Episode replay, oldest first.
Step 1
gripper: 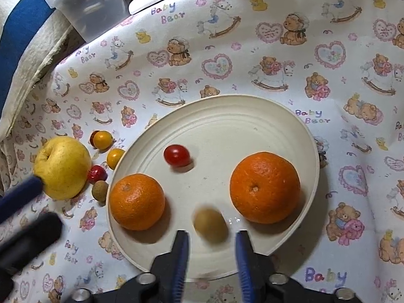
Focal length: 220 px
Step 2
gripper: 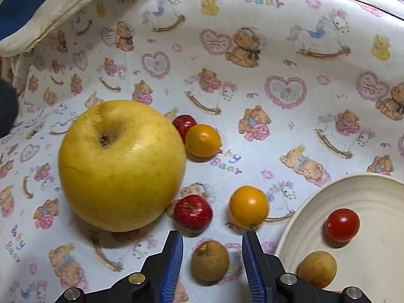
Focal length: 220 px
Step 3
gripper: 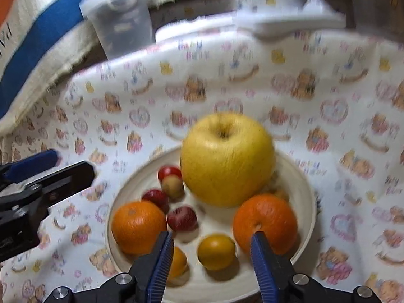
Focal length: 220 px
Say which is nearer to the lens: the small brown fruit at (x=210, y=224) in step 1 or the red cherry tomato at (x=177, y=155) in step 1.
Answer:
Pretty sure it's the small brown fruit.
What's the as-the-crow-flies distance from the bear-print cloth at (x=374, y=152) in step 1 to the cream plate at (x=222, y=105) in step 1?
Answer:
The distance is about 7.0 inches.
